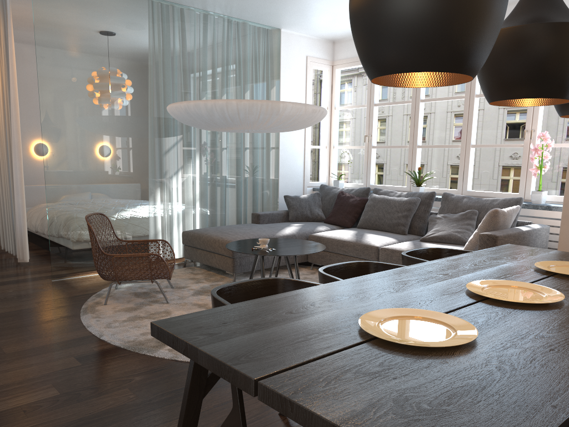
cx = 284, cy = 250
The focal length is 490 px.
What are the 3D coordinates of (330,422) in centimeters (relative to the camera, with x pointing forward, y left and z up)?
(98, -9, -34)

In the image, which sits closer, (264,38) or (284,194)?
(264,38)

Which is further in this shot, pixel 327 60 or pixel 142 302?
pixel 327 60

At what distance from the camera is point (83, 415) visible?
7.55 ft

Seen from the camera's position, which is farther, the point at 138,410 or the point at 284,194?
the point at 284,194

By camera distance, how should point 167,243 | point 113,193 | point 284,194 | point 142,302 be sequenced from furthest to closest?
point 284,194, point 113,193, point 167,243, point 142,302

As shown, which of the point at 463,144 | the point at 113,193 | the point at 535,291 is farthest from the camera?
the point at 463,144

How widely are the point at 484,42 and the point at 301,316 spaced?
951 mm

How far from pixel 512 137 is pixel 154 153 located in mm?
59051

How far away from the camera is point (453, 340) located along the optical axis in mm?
1409

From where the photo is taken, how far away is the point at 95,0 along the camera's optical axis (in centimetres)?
463

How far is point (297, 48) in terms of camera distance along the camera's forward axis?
6322mm

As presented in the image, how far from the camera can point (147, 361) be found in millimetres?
2914

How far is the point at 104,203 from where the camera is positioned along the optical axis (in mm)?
4972

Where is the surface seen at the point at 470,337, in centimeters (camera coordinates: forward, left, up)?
(143, -54, -25)

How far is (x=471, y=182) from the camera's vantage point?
35943 millimetres

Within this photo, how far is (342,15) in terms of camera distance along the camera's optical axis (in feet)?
18.0

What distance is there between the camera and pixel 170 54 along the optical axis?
520 cm

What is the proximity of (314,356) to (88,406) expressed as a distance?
156cm

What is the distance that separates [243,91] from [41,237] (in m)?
3.33

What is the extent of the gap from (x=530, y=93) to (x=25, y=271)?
5.00 metres

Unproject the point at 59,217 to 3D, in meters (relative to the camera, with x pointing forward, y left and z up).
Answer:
(4.71, 2.15, 0.31)

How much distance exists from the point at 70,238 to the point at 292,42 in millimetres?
3643
